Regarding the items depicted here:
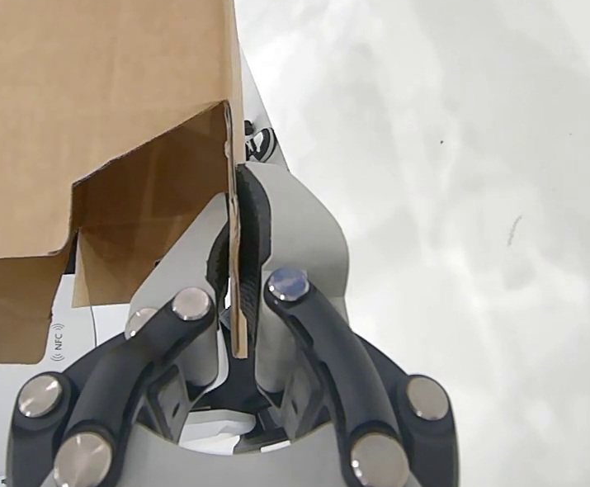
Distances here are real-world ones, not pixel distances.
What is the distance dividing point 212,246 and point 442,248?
0.667 feet

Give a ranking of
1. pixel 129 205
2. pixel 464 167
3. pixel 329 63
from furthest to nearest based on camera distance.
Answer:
pixel 329 63 → pixel 464 167 → pixel 129 205

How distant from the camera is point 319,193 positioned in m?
0.356

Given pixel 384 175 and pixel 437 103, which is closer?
pixel 437 103

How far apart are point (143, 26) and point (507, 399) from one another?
0.251 metres

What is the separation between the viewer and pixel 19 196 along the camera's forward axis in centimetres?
8.7

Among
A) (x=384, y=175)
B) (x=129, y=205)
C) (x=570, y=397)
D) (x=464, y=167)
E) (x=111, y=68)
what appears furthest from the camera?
(x=384, y=175)

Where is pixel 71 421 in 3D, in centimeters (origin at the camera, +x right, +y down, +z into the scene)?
(-3.5, 2.8, 6.3)

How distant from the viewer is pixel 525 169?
0.727 feet

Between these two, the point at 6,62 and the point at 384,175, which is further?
the point at 384,175

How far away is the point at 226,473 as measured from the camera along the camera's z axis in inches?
2.58

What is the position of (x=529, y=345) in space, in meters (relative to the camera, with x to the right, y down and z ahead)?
(0.119, 0.053, 0.229)

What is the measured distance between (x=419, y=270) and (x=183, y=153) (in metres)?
0.184

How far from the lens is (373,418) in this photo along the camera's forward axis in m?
0.065

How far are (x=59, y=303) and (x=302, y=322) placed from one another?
41.6 cm

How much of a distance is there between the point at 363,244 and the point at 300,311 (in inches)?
9.65

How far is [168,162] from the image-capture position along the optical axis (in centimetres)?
15.6

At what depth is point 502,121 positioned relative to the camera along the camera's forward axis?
0.228m

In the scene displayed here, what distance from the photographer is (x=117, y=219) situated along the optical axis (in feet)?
0.505

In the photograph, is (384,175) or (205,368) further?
(384,175)

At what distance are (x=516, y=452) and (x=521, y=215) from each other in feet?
0.401

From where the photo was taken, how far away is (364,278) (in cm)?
31.8

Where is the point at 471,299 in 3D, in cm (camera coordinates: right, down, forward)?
(10.0, 3.4, 25.2)
